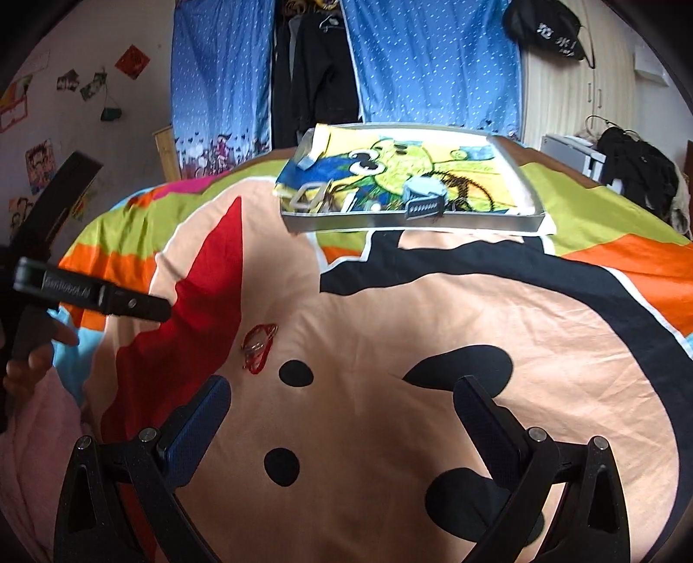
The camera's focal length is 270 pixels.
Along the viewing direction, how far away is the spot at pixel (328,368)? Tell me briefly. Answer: Close to 0.228 m.
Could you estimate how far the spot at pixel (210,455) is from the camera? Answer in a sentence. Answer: The depth is 0.150 m.
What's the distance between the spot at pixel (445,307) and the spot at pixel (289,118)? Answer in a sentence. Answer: It's about 1.083 m.
